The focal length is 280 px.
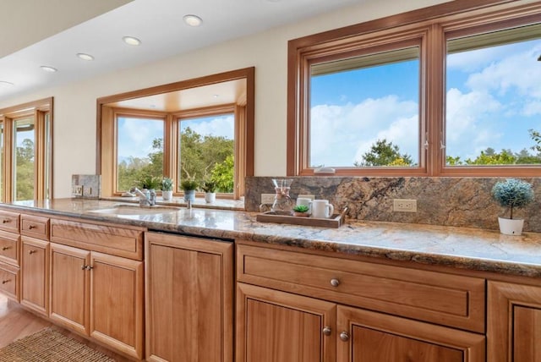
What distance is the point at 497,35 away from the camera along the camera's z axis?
1.46 metres

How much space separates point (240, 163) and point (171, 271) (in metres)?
1.21

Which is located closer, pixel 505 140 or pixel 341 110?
pixel 505 140

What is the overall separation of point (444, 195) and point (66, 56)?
9.84ft

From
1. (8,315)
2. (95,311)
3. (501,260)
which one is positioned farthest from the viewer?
(8,315)

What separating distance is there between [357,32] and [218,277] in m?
1.58

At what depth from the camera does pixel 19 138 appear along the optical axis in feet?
12.2

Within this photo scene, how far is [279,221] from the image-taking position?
1491mm

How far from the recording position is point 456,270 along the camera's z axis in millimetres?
883

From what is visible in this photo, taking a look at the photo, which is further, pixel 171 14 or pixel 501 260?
pixel 171 14

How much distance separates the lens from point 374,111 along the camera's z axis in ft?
5.69

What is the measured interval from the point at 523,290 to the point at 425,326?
30 centimetres

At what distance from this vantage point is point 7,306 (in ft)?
7.93

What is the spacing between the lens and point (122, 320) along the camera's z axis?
5.24 ft

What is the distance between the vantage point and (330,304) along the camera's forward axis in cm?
106

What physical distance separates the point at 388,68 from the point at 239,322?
1.66m

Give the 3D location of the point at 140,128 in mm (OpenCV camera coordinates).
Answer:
(-1371, -558, 2926)

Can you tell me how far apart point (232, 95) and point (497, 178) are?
190 centimetres

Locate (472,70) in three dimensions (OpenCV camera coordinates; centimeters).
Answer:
(110, -60, 150)

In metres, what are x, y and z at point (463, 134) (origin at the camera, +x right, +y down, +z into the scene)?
(1.05, -0.25, 1.51)

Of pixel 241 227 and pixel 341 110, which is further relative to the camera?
pixel 341 110

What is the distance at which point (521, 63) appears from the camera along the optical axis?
141cm

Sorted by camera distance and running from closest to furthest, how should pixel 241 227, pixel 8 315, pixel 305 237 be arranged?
pixel 305 237, pixel 241 227, pixel 8 315
